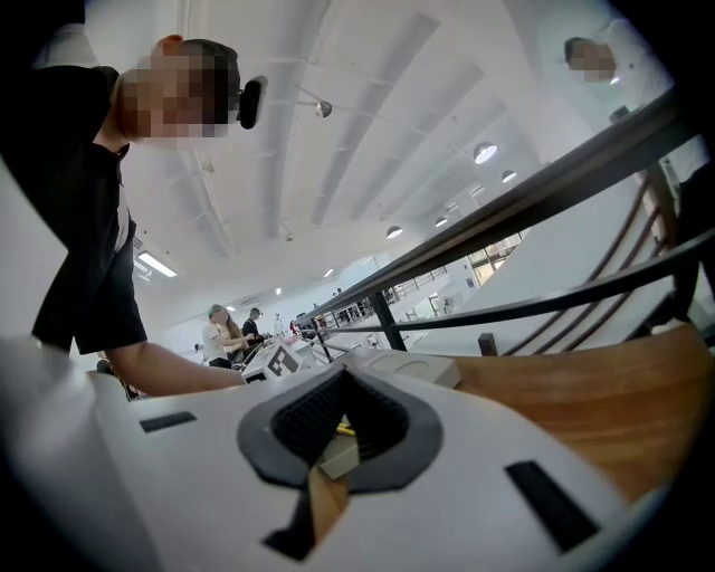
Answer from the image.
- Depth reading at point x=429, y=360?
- 32cm
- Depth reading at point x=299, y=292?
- 522cm
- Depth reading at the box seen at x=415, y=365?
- 33cm
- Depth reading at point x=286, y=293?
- 506cm
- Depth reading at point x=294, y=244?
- 480cm
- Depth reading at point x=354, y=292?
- 82cm
